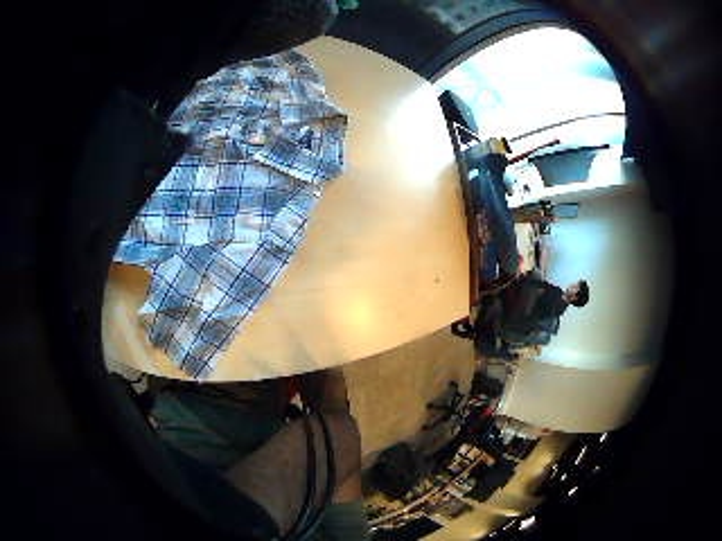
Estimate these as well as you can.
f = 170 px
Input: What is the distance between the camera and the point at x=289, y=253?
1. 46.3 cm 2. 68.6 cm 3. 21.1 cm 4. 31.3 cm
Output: 3
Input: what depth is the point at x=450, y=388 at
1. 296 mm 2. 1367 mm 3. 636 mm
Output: 2
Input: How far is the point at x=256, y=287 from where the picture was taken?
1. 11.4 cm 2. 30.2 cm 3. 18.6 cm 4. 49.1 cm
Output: 3
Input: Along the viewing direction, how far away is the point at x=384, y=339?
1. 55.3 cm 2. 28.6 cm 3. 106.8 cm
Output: 2
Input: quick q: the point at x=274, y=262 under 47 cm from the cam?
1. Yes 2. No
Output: 1
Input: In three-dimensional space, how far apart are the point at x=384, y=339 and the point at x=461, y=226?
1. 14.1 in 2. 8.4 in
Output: 1
